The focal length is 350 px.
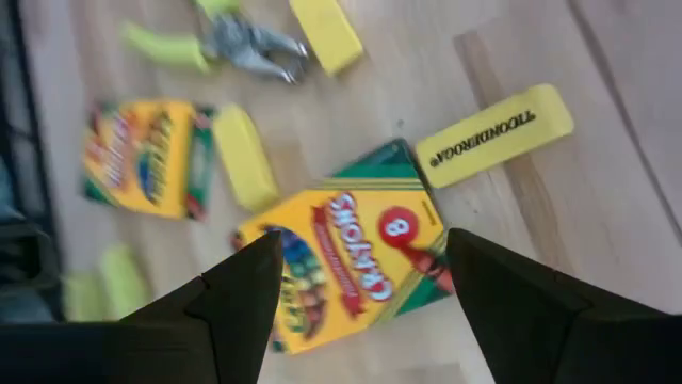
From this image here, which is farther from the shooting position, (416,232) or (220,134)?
(220,134)

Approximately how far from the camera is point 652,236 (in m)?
0.123

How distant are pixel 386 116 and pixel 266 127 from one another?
0.069 meters

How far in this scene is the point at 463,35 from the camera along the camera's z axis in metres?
0.152

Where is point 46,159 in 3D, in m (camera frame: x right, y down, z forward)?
(-0.242, -0.025, 0.285)

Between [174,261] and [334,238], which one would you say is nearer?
[334,238]

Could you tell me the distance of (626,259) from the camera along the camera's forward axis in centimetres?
12.6

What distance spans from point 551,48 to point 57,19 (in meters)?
0.360

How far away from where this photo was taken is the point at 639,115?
4.95 inches

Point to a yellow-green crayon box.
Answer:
(331, 266)

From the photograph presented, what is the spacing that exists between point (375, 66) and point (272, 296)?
0.121 m

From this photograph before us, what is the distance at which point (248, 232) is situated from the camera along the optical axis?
18.1 centimetres

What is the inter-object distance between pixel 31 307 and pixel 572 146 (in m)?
0.371

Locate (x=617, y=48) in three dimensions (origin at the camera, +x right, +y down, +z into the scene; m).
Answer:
(0.104, -0.053, 0.129)

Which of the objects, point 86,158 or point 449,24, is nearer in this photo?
point 449,24

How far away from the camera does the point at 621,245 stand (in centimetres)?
12.7

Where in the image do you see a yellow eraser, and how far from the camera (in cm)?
[496,134], 13.5 cm

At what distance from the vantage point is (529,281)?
0.070m

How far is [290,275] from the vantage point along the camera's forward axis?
170 millimetres
